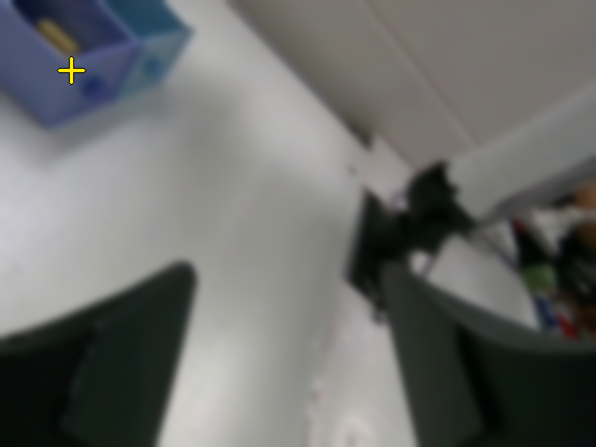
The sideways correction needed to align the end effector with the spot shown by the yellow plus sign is 150 millimetres to the left.
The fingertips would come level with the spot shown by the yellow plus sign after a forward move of 158 millimetres.
